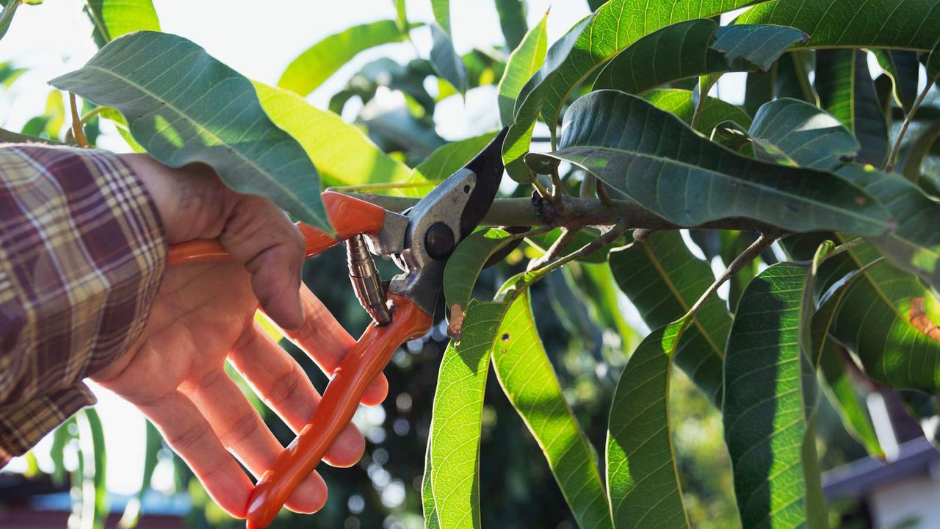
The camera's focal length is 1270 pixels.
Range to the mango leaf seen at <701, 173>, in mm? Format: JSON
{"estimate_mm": 465}
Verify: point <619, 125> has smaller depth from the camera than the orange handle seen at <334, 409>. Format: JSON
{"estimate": true}
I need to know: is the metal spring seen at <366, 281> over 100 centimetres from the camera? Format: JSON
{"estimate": false}
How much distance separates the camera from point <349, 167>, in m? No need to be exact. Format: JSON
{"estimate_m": 0.68}
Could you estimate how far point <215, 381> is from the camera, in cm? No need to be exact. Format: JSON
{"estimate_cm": 63}
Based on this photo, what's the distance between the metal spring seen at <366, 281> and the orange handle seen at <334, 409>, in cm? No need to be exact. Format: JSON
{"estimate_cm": 7}
